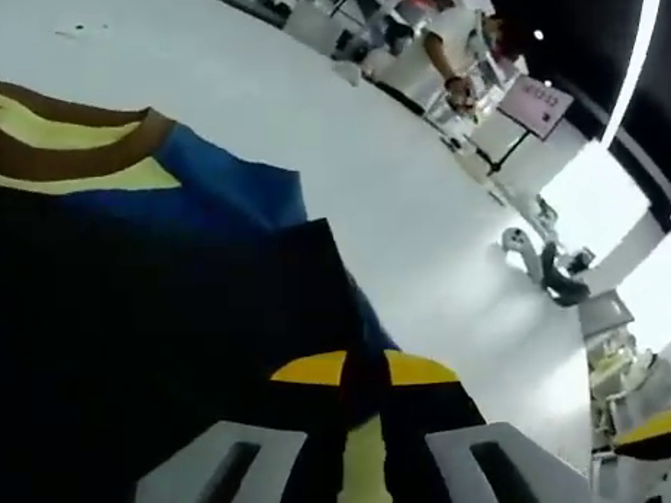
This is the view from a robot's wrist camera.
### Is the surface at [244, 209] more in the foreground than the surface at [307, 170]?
Yes.

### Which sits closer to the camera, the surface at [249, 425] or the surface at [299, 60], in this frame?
The surface at [249, 425].

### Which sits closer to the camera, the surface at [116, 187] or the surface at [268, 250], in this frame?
The surface at [116, 187].

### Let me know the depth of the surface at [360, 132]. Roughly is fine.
42 cm.

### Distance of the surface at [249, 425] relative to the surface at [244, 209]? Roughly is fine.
11 cm.

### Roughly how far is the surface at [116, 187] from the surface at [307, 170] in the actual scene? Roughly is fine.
16 cm.

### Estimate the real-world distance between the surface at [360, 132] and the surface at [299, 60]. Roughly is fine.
21 cm.

